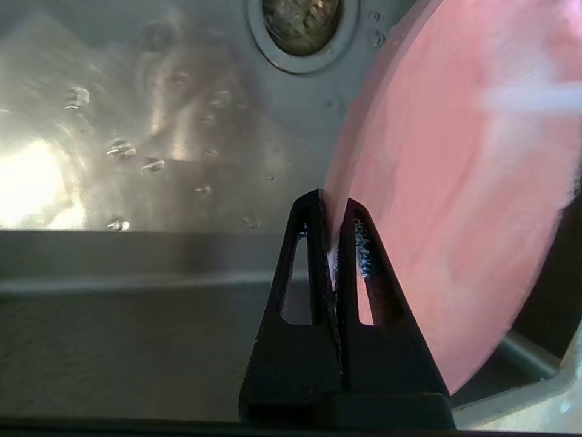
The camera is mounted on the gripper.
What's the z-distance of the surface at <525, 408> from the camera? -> approx. 35.8 centimeters
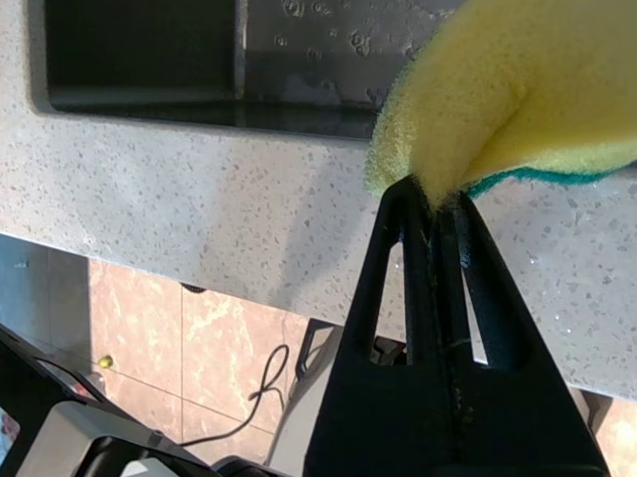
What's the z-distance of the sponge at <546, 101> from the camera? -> approx. 12.1 centimeters
